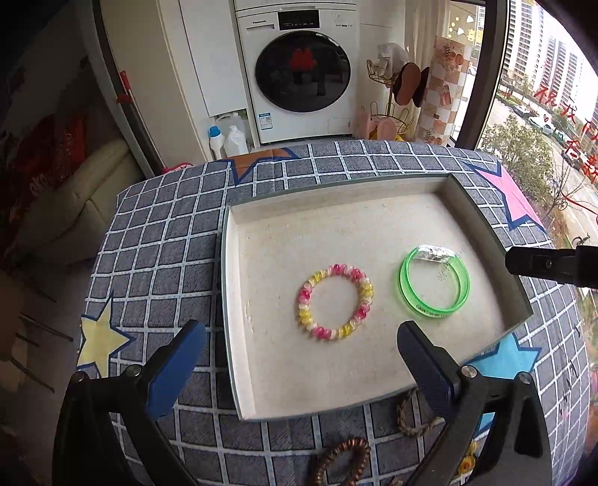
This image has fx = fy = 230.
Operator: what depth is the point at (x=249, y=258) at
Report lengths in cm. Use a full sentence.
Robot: The z-distance from the camera to the point at (x=249, y=258) is 23.7 centimeters.
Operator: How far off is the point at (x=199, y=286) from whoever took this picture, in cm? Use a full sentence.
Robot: In camera coordinates, the point at (x=199, y=286) has a depth of 22.6 centimeters.
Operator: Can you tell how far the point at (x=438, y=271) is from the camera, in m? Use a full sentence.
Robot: Relative to the camera, the point at (x=438, y=271) sits at a depth of 0.210 meters.
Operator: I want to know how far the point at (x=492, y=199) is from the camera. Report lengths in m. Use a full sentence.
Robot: The point at (x=492, y=199) appears at a camera distance of 0.267 meters.
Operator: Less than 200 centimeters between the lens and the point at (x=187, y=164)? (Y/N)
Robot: Y
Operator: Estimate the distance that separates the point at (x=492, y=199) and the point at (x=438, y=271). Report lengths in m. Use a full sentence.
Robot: From the point at (x=492, y=199) to the point at (x=438, y=271) it is 0.201 meters.
